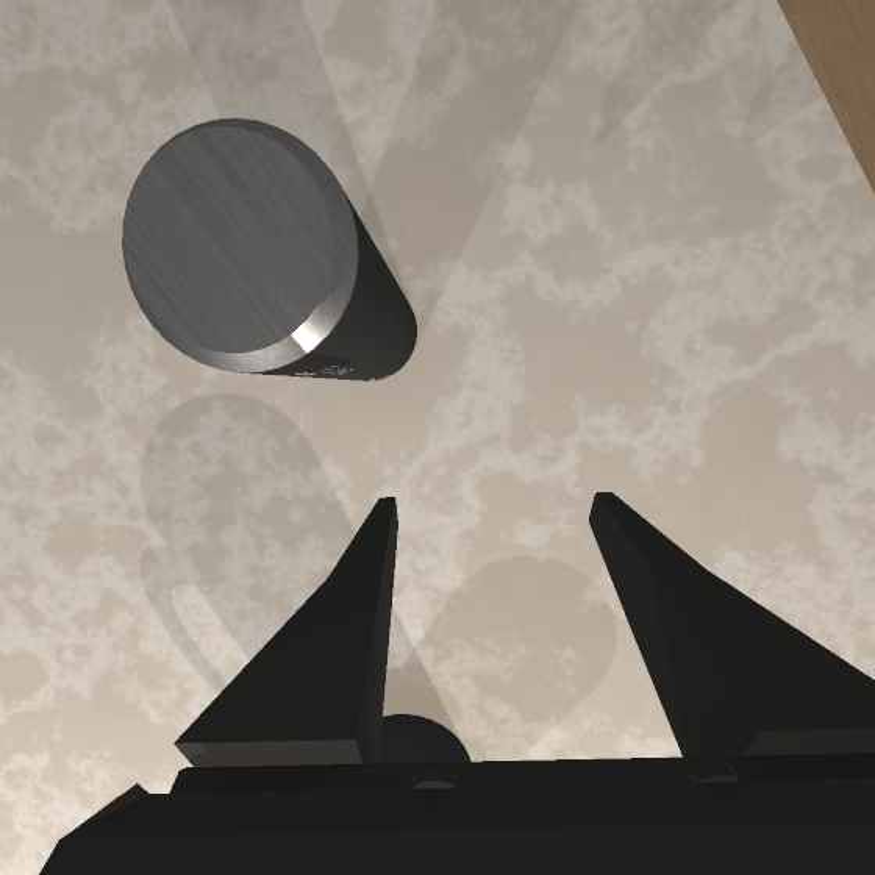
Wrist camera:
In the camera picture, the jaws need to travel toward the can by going up.
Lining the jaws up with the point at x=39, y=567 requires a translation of 26 cm to the left and 12 cm down.
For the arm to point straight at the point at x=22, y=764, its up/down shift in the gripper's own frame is 25 cm down.
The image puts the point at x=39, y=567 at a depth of 24 cm.
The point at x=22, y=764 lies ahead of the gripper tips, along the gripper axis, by 3 cm.
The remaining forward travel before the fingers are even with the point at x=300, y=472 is 10 cm.
